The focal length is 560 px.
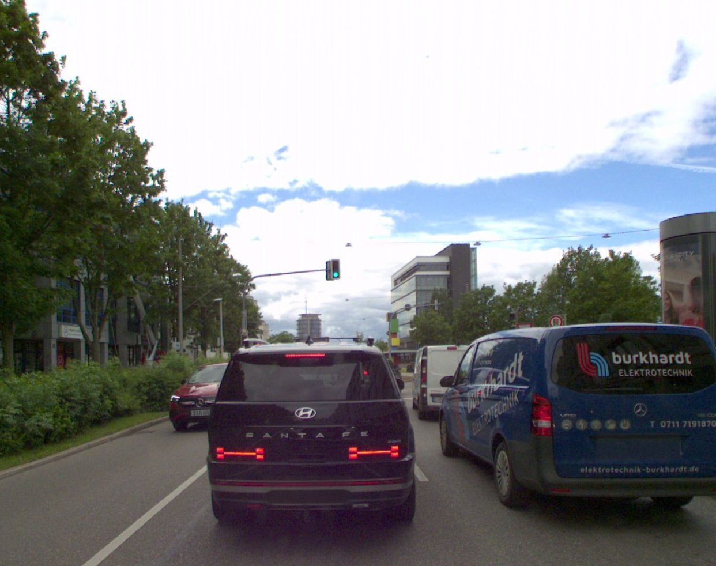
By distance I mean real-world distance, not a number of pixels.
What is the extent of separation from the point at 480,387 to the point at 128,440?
8448 millimetres

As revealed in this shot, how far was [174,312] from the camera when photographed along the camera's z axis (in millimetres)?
43494

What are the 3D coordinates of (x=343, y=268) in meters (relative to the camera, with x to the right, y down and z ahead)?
(-0.80, -0.61, 27.74)

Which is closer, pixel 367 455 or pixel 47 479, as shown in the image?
pixel 367 455

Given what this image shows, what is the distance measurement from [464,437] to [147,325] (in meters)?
38.0

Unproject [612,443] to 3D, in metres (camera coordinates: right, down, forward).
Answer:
(2.28, 1.44, 5.04)

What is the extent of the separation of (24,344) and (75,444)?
25694 mm

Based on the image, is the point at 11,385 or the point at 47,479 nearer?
the point at 47,479

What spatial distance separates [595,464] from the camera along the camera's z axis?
496 centimetres

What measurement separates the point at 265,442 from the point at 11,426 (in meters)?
7.20

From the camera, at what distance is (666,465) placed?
196 inches

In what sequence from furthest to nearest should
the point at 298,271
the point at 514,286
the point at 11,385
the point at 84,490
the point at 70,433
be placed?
the point at 514,286 → the point at 298,271 → the point at 70,433 → the point at 11,385 → the point at 84,490

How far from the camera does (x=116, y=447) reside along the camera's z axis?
10.5 metres

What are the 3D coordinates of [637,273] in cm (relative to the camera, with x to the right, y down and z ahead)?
(2102, -49, 4422)

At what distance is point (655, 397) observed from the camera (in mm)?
5059

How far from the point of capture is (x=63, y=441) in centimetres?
1086

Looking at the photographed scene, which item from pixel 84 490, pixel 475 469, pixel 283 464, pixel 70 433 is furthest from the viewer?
pixel 70 433

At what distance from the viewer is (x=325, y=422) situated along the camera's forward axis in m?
4.33

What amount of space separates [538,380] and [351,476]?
1965mm

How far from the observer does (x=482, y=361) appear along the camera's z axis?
23.0 feet

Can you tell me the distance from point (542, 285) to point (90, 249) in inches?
1963

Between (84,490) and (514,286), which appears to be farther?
(514,286)

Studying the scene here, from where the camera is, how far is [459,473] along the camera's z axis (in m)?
7.39
